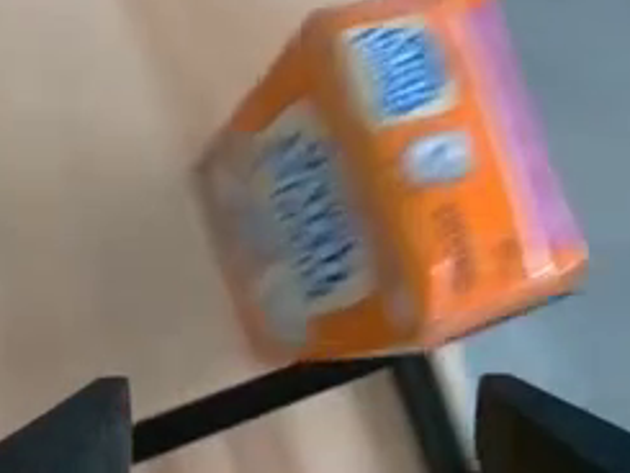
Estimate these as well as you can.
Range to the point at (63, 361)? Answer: 0.257 m
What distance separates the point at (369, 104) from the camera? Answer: 0.175 m
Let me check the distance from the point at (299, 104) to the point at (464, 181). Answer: 0.046 m
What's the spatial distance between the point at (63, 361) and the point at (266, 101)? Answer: 0.107 m
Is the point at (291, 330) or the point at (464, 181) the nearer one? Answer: The point at (464, 181)
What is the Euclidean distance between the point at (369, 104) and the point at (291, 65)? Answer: 0.031 m
